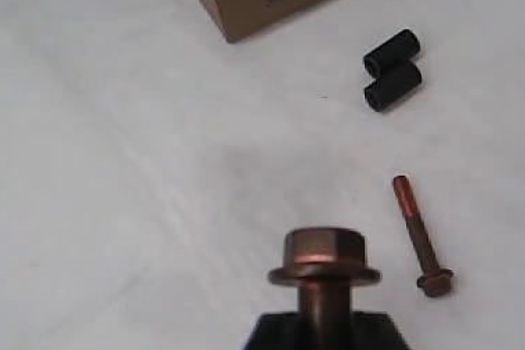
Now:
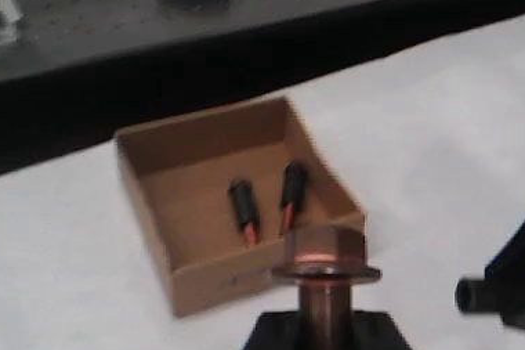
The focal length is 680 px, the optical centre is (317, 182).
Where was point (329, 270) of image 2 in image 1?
moved
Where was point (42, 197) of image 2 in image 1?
out of view
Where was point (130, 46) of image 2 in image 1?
out of view
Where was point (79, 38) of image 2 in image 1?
out of view
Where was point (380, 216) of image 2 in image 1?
out of view
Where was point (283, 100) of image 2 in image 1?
out of view
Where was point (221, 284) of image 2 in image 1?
out of view
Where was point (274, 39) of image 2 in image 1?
out of view
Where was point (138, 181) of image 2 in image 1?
out of view
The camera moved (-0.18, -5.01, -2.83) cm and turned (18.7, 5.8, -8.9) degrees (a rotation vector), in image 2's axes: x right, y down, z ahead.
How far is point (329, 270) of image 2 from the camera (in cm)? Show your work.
Match in image 1: it moved, so can't triangulate
Depth ≈ 10.8 cm
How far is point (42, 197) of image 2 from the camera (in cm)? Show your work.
Match in image 1: out of view, so can't triangulate
Depth ≈ 54.8 cm
